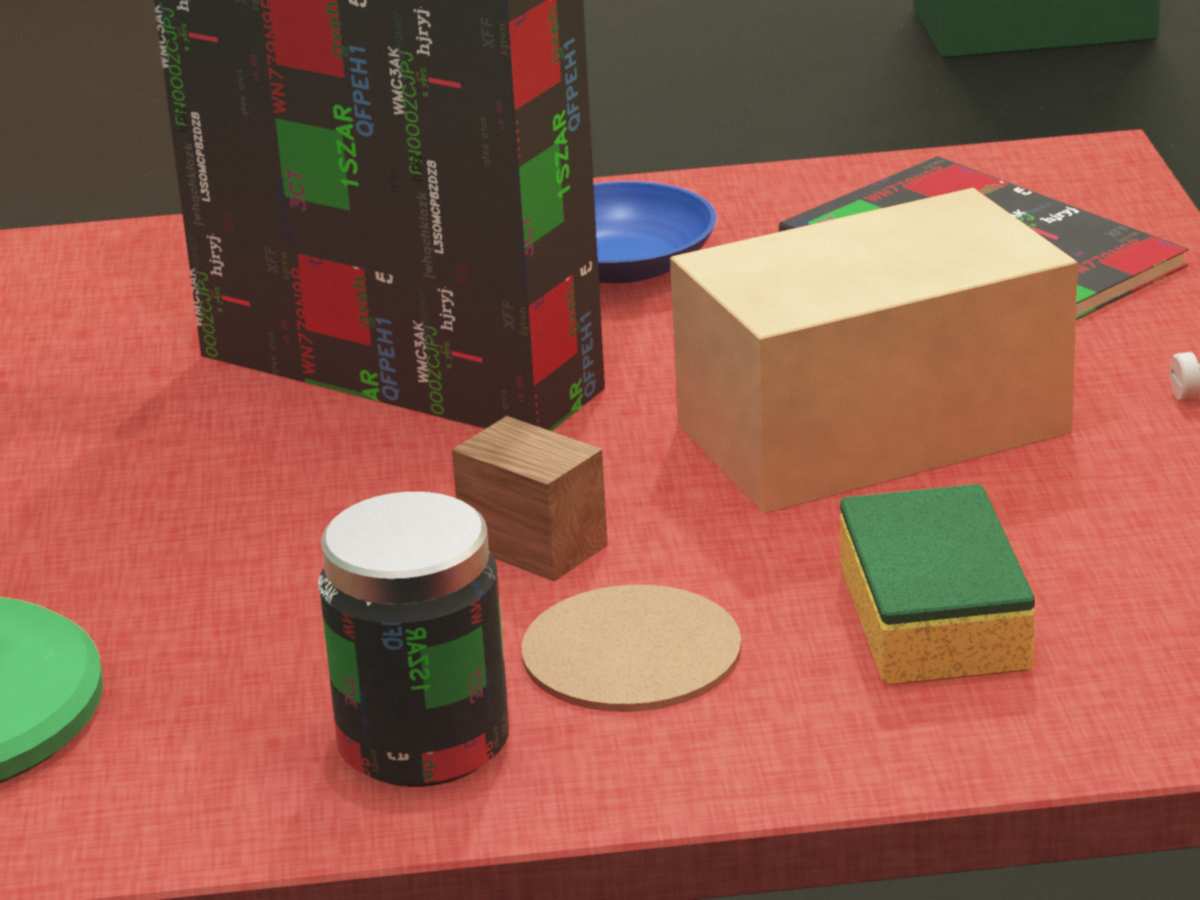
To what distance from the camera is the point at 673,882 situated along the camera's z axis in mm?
1111

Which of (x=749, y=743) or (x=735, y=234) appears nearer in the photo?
(x=749, y=743)

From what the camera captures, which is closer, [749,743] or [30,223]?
[749,743]

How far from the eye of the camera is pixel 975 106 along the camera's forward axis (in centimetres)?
357.4

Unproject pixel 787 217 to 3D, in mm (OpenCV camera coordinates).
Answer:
(103, -127, 1595)

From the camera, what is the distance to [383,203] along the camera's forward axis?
1368 millimetres

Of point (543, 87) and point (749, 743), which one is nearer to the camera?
point (749, 743)

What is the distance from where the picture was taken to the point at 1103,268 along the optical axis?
1495mm

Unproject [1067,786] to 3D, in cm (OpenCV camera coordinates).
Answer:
(18.0, 13.0, 112.0)

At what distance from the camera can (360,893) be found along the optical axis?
109.9cm

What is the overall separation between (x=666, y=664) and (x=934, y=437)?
204mm

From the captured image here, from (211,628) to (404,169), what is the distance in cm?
24.2

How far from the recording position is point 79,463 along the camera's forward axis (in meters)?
1.389

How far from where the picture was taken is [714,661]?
1203 millimetres

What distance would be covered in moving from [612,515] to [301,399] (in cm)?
19.9

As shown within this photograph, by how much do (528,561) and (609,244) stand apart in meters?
0.332

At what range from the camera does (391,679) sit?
1.111 meters
